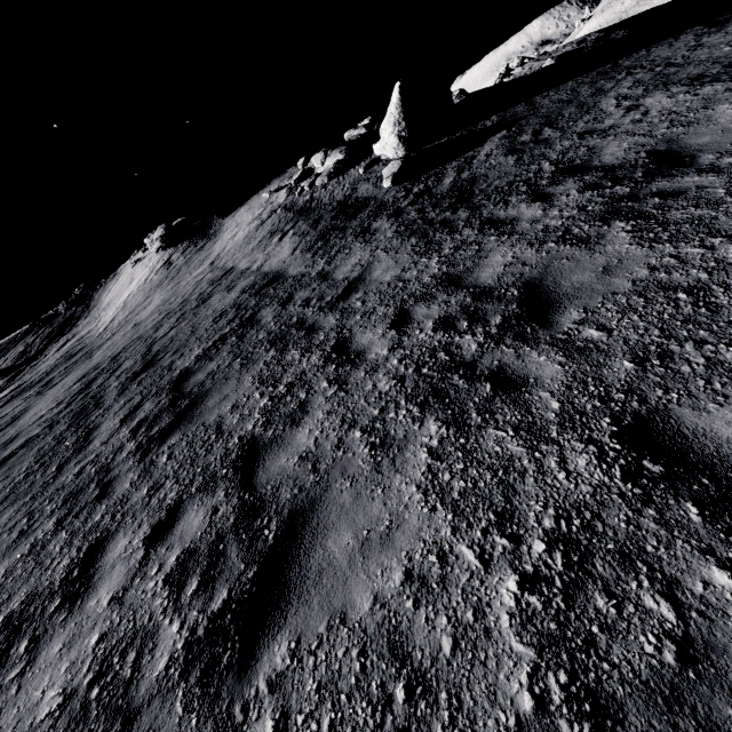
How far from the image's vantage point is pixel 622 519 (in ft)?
7.52

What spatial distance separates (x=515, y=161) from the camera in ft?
30.8

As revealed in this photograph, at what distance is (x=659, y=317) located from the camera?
11.4 feet

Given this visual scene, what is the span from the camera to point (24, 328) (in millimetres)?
33500

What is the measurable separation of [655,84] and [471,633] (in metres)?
12.7

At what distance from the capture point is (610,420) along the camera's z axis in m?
2.86

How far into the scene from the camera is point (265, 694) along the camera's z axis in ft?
7.82

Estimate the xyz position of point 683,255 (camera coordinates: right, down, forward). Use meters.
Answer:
(3.47, -1.21, 4.00)

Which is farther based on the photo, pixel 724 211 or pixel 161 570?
pixel 724 211

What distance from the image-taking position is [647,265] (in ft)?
13.5

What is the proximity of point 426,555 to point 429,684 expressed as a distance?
73cm

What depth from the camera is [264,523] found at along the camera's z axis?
3574mm

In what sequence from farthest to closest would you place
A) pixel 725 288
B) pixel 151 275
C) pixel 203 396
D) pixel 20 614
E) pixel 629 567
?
pixel 151 275 → pixel 203 396 → pixel 20 614 → pixel 725 288 → pixel 629 567

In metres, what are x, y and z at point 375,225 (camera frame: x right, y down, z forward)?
(0.27, -3.96, 10.34)

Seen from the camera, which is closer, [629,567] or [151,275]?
[629,567]

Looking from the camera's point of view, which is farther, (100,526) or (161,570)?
(100,526)

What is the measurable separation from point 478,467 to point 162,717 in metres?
2.89

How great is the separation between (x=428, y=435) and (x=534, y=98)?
47.2ft

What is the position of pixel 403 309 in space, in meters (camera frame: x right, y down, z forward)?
(0.60, -0.92, 5.95)

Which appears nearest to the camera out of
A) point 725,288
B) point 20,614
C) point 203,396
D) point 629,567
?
point 629,567

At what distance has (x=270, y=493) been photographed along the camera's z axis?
387 centimetres

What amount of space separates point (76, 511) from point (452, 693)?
228 inches

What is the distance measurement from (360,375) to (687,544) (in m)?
3.54
